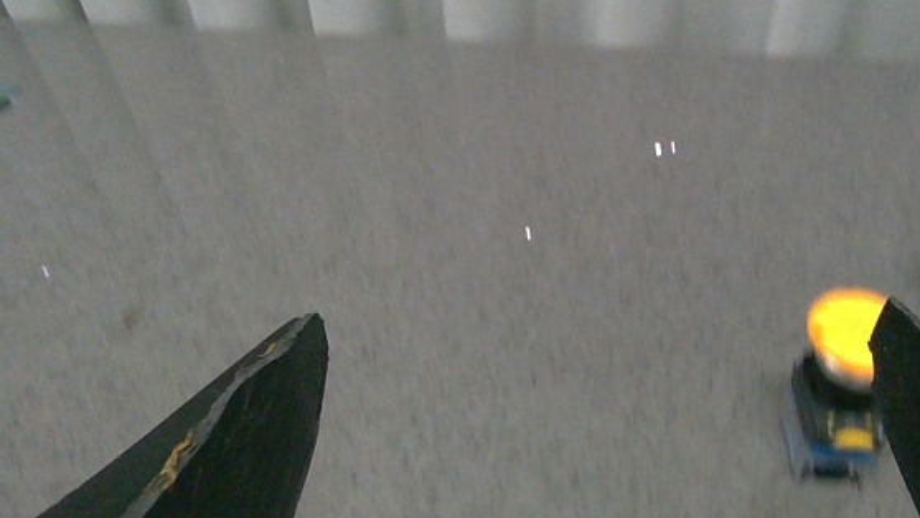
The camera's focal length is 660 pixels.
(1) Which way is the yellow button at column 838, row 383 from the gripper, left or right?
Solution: Right
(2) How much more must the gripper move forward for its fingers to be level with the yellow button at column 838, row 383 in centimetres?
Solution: 9.8 centimetres
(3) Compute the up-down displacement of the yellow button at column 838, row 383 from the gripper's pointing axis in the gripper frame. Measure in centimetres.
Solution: 11.5 centimetres down
